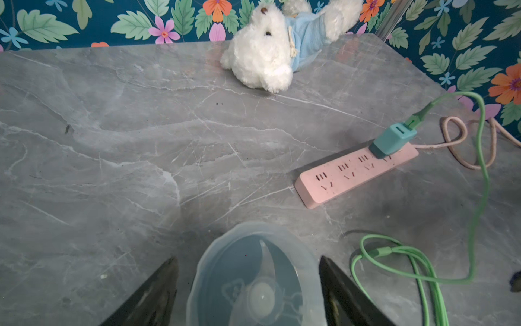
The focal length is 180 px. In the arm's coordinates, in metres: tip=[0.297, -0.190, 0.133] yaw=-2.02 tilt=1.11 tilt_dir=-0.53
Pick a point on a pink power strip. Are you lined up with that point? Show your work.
Pink power strip: pixel (352, 173)
Spot straight below the gripper: (233, 287)
Error right in the picture ≈ 0.163 m
Error up in the picture ≈ 0.130 m
Picture right, in the arm's axes = (cos(yaw), sin(yaw)) = (cos(-2.02), sin(-2.02)) = (-0.434, -0.901)
Picture up, in the arm's axes = (-sin(yaw), cos(yaw)) = (0.901, -0.434)
Move = error right · picture right + error up · picture up = 0.163 · (-0.434, -0.901) + 0.130 · (0.901, -0.434) = (0.046, -0.203) m
New position = tip + move = (0.297, -0.190) + (0.046, -0.203) = (0.343, -0.393) m
Length of the move = √(0.046² + (-0.203)²) = 0.208 m
Lined up (within 0.02 m)? 0.208 ≥ 0.02, so no
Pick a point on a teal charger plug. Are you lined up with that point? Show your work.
Teal charger plug: pixel (391, 139)
Spot straight below the gripper: (233, 287)
Error right in the picture ≈ 0.213 m
Error up in the picture ≈ 0.165 m
Picture right, in the arm's axes = (cos(yaw), sin(yaw)) = (cos(-2.02), sin(-2.02)) = (-0.434, -0.901)
Picture up, in the arm's axes = (-sin(yaw), cos(yaw)) = (0.901, -0.434)
Move = error right · picture right + error up · picture up = 0.213 · (-0.434, -0.901) + 0.165 · (0.901, -0.434) = (0.056, -0.264) m
New position = tip + move = (0.297, -0.190) + (0.056, -0.264) = (0.353, -0.454) m
Length of the move = √(0.056² + (-0.264)²) = 0.270 m
Lined up (within 0.02 m)? 0.270 ≥ 0.02, so no
